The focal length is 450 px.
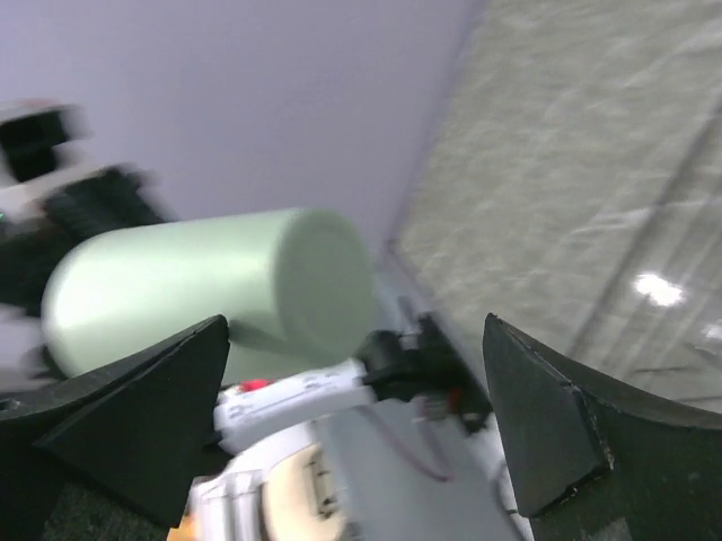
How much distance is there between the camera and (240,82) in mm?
614

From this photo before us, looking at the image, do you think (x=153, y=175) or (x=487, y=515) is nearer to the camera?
(x=487, y=515)

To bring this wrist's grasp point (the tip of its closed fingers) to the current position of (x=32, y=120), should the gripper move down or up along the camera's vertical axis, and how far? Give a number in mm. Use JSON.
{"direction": "up", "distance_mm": 107}

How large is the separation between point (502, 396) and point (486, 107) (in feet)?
1.914

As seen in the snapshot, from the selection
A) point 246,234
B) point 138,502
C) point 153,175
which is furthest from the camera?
point 153,175

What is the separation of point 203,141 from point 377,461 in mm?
644

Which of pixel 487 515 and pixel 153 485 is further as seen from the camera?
pixel 487 515

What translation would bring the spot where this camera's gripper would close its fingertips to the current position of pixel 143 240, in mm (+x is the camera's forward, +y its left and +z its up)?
(34, 88, 30)

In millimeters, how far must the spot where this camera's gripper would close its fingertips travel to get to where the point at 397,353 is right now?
447

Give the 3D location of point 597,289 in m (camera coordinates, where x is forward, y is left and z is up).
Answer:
(0.450, -0.232, -0.021)

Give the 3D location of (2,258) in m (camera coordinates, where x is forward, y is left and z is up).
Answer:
(0.292, 0.244, 0.006)

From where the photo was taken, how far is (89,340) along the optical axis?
0.182 meters

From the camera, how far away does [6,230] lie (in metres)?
0.295

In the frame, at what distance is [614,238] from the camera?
437 mm

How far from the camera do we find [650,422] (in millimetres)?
62

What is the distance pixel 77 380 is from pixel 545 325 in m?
0.496

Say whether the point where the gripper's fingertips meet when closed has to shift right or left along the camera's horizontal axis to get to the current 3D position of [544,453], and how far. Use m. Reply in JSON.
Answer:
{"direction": "right", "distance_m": 0.043}

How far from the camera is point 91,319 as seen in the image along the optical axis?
18.0 centimetres

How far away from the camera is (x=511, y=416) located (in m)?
0.116

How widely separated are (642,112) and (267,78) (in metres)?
0.469

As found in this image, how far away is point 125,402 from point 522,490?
9.2 cm

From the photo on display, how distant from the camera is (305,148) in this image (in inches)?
27.45

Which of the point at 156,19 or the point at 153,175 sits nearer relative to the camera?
the point at 156,19

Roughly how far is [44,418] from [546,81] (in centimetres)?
58.7

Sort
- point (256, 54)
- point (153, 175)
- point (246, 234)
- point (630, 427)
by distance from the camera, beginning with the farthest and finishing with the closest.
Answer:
point (153, 175) > point (256, 54) > point (246, 234) > point (630, 427)

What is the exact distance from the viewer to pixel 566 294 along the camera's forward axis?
1.585 ft

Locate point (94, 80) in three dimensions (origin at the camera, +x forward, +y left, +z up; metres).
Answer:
(0.554, 0.348, 0.237)
